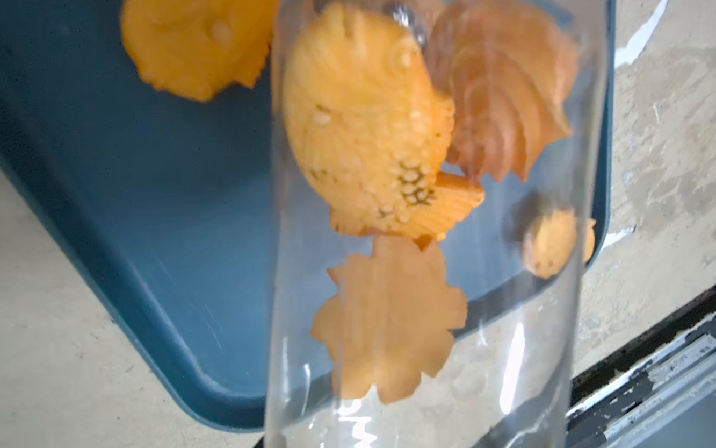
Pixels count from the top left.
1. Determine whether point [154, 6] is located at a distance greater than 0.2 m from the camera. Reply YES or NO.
NO.
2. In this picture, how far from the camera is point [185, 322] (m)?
About 0.159 m.
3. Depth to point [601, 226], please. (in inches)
About 6.9 in.
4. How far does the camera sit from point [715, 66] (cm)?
About 17.7 cm.
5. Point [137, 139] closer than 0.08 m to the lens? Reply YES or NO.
NO.
